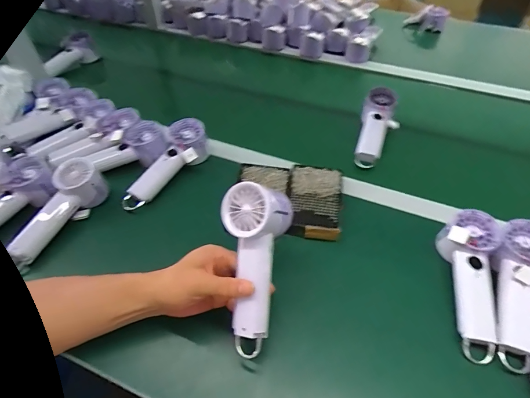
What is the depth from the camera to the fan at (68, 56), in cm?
89.5
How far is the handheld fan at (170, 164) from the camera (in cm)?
61.7
